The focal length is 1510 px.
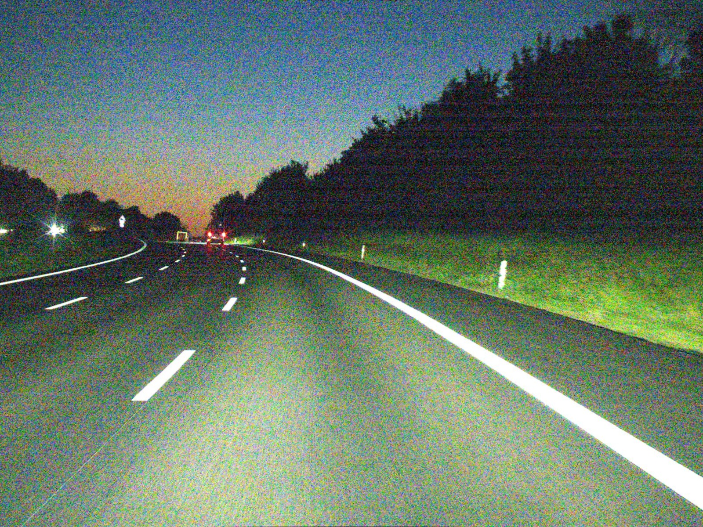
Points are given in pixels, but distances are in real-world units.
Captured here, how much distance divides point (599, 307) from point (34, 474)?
827 inches

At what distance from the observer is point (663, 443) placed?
1141 centimetres

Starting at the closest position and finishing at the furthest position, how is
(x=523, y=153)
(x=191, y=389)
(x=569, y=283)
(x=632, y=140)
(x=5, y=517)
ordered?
(x=5, y=517)
(x=191, y=389)
(x=569, y=283)
(x=632, y=140)
(x=523, y=153)

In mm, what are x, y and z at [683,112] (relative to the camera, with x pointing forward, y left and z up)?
(42125, -9279, 4184)

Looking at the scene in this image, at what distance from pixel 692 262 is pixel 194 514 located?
27802 mm

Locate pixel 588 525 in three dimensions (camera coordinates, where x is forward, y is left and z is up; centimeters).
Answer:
(819, -129, -142)

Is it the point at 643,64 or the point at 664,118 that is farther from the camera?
the point at 643,64

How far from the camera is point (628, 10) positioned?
2540 inches

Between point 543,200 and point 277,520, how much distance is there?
167 ft

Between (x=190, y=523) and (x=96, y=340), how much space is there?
1456 cm

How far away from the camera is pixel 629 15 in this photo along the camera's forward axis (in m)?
64.4

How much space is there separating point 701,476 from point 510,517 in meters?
2.03

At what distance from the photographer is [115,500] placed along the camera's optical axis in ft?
28.9

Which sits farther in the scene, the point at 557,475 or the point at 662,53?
the point at 662,53

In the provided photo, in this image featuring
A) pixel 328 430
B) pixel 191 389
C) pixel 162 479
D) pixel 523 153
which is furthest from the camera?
pixel 523 153

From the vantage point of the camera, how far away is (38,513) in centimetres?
841

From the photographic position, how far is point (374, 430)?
12.0 metres

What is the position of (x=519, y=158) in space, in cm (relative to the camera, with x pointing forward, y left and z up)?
(7010, -781, 485)

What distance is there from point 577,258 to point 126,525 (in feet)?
117

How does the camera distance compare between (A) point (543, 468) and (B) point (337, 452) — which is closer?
(A) point (543, 468)

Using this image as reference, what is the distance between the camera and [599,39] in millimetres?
63471

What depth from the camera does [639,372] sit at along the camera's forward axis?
56.9 ft

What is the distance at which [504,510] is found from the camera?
8569mm
